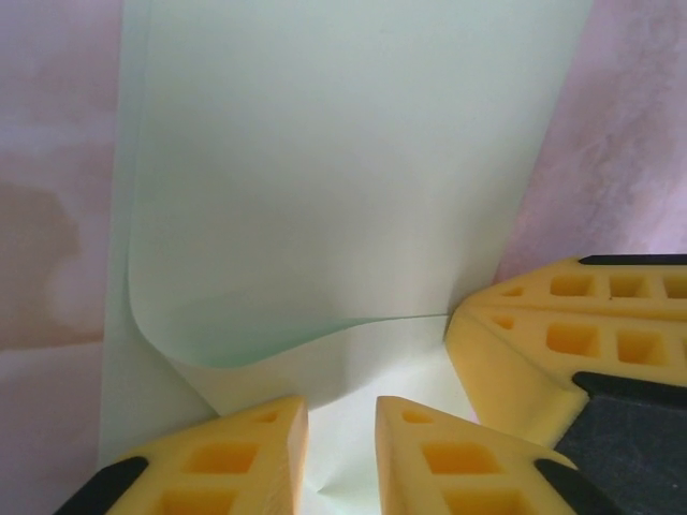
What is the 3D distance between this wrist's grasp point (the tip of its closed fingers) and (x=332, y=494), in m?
0.034

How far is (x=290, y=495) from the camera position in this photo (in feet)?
0.269

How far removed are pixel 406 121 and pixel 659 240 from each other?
0.564 ft

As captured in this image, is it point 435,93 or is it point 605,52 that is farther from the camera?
point 605,52

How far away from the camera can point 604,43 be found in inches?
4.41

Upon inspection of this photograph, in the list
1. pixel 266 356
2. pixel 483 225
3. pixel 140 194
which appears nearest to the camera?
pixel 140 194

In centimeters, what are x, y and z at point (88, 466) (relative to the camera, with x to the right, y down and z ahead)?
(-4.2, 3.5, 7.0)

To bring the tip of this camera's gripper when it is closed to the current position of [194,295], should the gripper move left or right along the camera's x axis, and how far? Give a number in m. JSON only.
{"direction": "left", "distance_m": 0.024}

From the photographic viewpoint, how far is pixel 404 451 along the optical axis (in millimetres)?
67

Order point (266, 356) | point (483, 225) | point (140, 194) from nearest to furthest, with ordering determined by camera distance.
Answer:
point (140, 194), point (266, 356), point (483, 225)

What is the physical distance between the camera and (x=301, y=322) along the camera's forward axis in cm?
8.5

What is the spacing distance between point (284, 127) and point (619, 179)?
0.132m

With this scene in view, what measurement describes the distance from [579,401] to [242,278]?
0.061 m

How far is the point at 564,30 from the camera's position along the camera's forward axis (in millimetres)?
101

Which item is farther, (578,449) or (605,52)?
(605,52)

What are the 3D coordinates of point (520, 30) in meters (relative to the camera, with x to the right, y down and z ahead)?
(0.040, -0.051, 0.092)

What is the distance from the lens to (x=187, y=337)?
72mm

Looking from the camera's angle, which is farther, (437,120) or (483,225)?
(483,225)

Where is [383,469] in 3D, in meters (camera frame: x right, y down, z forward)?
(0.010, 0.043, 0.087)

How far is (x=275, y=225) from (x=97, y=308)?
31 mm

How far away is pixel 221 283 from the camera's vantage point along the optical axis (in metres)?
0.072

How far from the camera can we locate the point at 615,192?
14.7 cm

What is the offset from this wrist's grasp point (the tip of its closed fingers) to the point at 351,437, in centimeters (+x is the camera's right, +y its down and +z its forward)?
(0.3, 1.1, 1.5)

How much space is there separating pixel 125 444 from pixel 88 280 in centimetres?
3.2

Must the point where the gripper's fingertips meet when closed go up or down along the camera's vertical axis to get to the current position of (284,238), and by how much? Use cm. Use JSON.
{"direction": "up", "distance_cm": 3.8}

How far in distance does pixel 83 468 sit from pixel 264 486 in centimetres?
3.5

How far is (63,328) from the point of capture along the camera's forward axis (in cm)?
6.1
